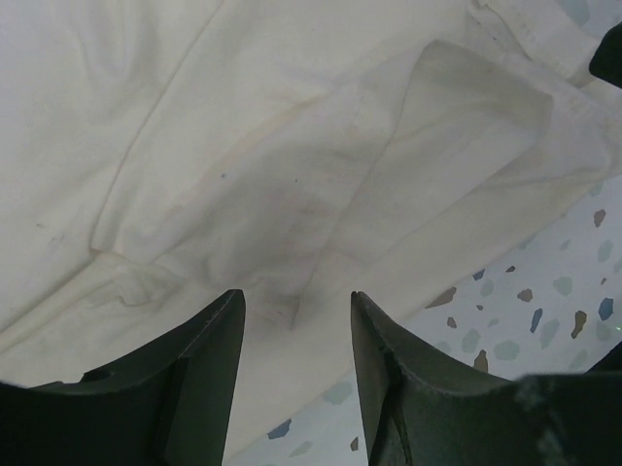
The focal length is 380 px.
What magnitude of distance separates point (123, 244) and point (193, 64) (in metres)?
0.087

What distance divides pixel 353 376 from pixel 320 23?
7.35 inches

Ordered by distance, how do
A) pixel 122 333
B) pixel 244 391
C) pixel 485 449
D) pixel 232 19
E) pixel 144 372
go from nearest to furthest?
pixel 485 449
pixel 144 372
pixel 232 19
pixel 122 333
pixel 244 391

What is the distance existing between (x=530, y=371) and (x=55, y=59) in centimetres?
31.2

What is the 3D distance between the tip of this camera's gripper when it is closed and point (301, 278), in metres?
0.042

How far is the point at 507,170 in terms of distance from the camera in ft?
0.594

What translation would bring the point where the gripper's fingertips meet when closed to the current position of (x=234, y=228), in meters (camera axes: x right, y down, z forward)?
(-0.028, -0.028, 0.018)

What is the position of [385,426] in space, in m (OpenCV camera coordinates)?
(0.014, 0.041, 0.080)

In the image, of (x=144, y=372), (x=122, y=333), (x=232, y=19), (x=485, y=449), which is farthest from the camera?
(x=122, y=333)

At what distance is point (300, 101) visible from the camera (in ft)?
0.564

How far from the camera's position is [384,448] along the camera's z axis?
0.081m

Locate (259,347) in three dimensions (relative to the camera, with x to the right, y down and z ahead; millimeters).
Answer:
(-31, 60, 204)

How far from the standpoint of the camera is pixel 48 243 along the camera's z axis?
0.562 feet

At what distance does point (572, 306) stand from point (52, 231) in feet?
0.985

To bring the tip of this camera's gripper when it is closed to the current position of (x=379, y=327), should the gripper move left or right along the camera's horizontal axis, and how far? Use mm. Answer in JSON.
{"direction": "right", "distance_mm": 25}

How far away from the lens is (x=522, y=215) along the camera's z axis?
0.218m

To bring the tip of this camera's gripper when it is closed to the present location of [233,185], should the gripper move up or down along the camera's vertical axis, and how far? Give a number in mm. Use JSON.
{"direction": "up", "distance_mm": 46}

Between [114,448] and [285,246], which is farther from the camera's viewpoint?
[285,246]

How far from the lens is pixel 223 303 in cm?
12.6

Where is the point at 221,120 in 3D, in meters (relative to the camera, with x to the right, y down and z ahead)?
(-0.044, -0.053, 0.172)

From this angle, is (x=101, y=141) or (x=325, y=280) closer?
(x=101, y=141)

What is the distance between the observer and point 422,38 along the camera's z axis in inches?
6.93

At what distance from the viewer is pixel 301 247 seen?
0.180 metres

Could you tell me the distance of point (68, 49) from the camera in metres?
0.156

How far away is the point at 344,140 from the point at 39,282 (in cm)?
15.4

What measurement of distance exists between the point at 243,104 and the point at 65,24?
0.077m
